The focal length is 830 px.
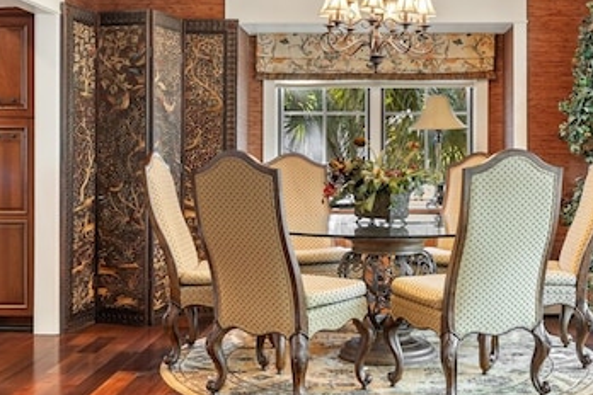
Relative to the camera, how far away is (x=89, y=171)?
5.90m

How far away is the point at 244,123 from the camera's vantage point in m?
6.45

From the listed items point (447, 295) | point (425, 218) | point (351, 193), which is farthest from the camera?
point (425, 218)

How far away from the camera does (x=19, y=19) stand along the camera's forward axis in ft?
18.5

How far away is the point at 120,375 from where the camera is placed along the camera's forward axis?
453 cm

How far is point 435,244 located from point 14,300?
10.1ft

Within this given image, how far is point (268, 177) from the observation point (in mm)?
3553

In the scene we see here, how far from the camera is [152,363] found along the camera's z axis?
4.78 meters

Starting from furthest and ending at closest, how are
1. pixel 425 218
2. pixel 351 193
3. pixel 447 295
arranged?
pixel 425 218
pixel 351 193
pixel 447 295

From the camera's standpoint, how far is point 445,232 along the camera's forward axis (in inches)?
178

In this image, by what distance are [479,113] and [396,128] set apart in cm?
70

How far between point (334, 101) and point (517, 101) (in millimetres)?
1583

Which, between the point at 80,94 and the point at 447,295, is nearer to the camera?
the point at 447,295

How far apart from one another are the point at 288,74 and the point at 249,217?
3216mm

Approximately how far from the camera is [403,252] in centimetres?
438

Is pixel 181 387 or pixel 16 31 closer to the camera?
pixel 181 387

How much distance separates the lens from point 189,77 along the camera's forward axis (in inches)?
242

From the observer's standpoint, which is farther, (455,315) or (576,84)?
(576,84)

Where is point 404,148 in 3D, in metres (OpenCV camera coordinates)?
(0.89, -0.40, 6.80)

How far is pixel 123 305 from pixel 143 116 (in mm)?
1327

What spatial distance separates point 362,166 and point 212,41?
2.16 metres

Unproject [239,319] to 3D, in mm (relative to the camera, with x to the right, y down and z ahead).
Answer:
(-261, 562, 3887)

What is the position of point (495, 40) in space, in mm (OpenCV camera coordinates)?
(1590, -1263, 6539)
